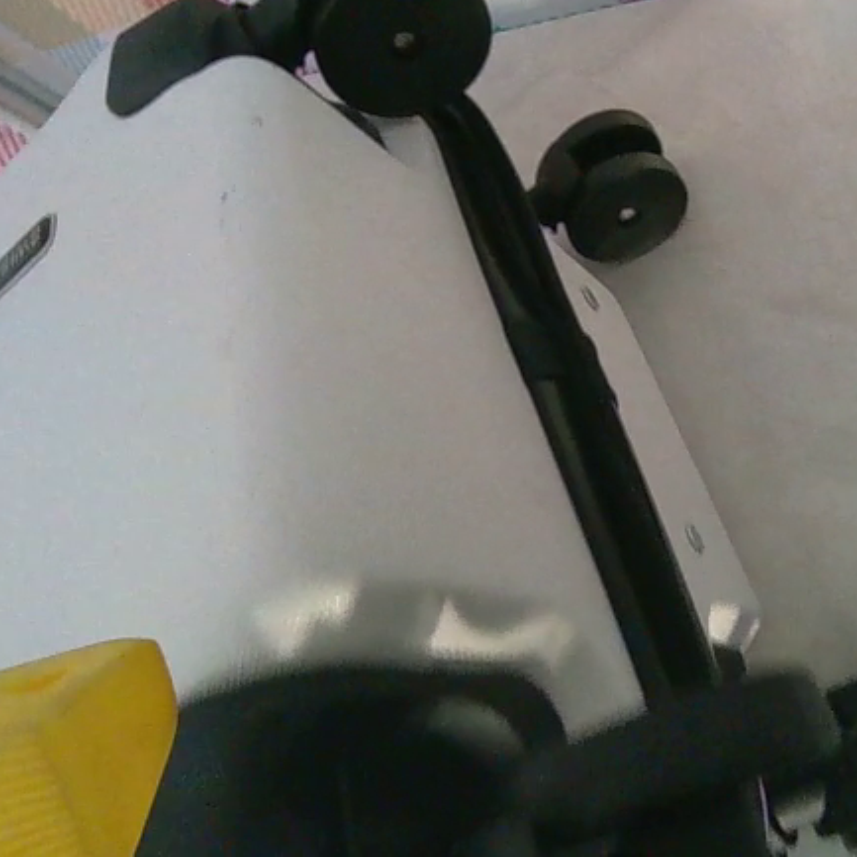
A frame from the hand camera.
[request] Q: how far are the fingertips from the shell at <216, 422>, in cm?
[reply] 8.1 centimetres away.
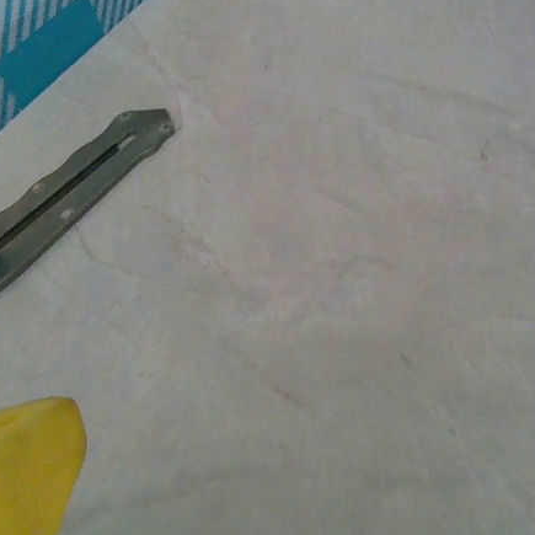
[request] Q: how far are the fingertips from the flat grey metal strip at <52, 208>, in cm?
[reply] 16.8 centimetres away.
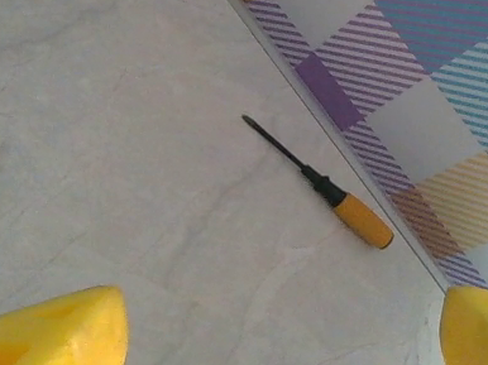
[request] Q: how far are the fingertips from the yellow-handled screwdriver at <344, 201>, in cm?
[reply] 32.2 centimetres away.
